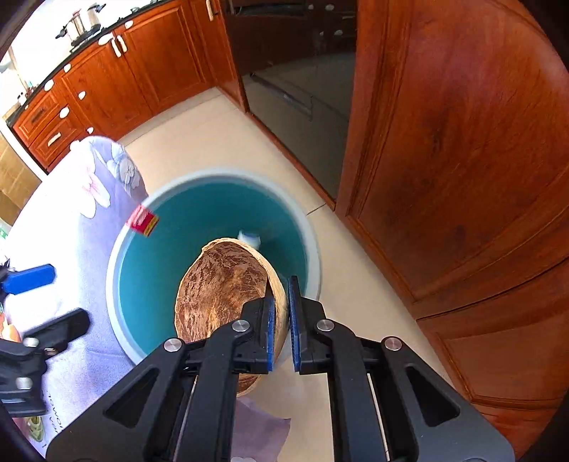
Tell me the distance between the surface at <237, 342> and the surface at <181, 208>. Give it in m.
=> around 0.227 meters
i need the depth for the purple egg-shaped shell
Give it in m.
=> purple egg-shaped shell not visible
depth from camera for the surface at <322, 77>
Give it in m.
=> around 0.314 meters
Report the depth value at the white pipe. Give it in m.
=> no white pipe in this image
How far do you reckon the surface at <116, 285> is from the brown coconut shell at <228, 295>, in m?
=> around 0.154 meters
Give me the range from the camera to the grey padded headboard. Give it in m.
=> grey padded headboard not found
